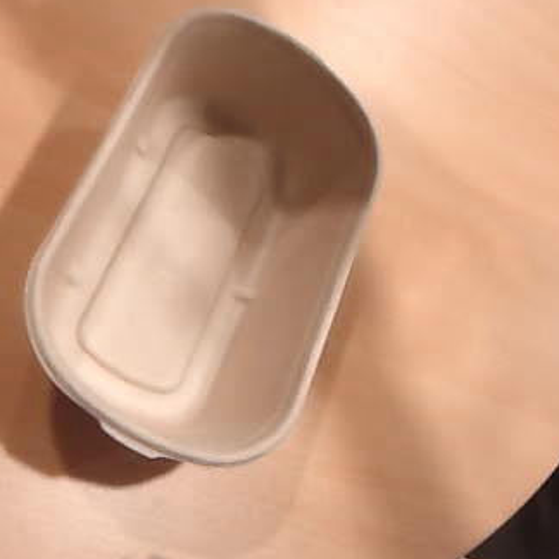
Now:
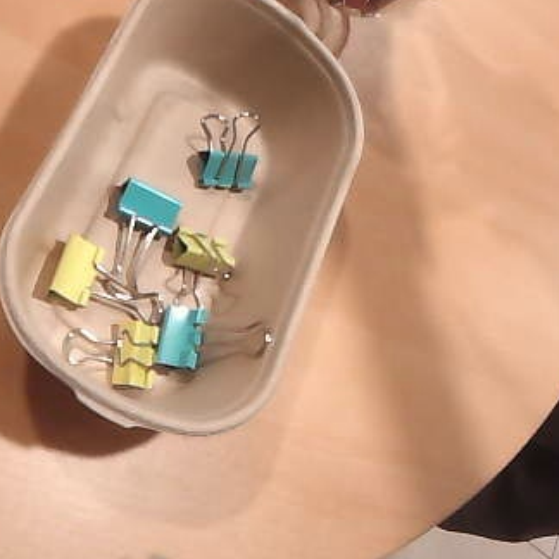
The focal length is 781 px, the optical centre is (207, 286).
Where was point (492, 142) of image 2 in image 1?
[511, 171]
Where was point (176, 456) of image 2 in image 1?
[200, 487]
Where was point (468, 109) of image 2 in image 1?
[486, 139]
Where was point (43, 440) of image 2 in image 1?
[70, 472]
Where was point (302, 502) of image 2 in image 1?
[326, 534]
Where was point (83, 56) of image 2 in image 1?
[107, 94]
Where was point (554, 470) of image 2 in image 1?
out of view
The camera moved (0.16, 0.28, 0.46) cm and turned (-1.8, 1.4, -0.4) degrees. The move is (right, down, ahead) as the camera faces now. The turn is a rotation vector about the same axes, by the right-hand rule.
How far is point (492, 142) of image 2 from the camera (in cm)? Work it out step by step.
Same point in image 1: (511, 171)
Lens distortion: small
Corrected for the turn = (511, 171) rotated by (1.8, -1.4, 0.4) degrees = (492, 149)
Parallax in y = 149 - 142 = 7 px, too small to triangulate
Depth: about 45.8 cm
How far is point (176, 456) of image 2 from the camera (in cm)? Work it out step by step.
Same point in image 1: (200, 487)
Lens distortion: small
Corrected for the turn = (200, 487) rotated by (1.8, -1.4, 0.4) degrees = (180, 461)
Parallax in y = 461 - 456 = 5 px, too small to triangulate
Depth: about 32.1 cm
